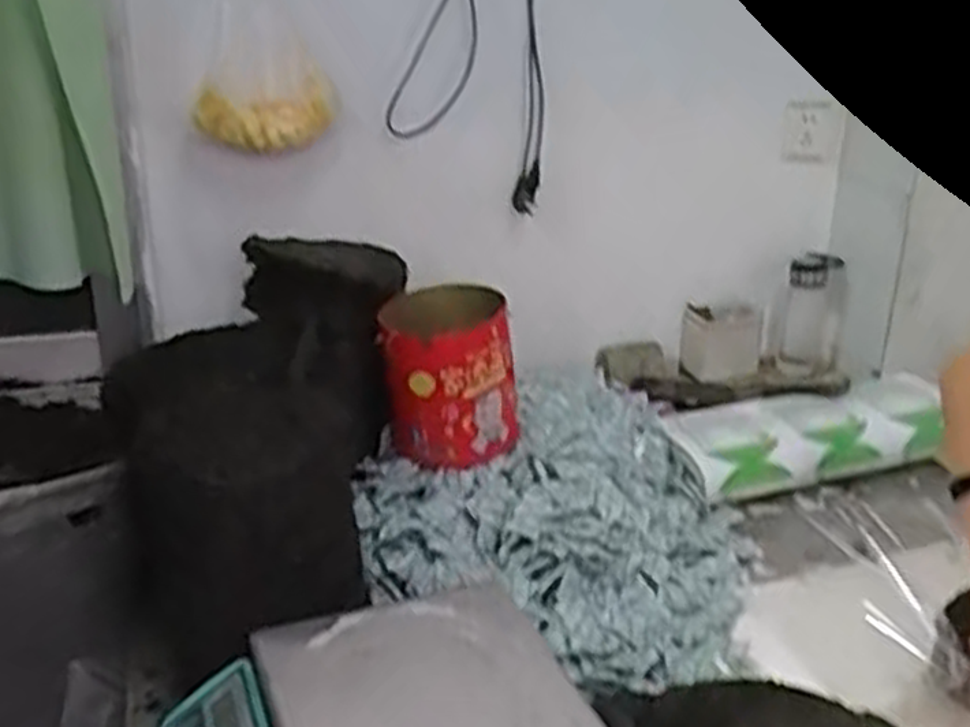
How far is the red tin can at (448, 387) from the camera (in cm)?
128.3
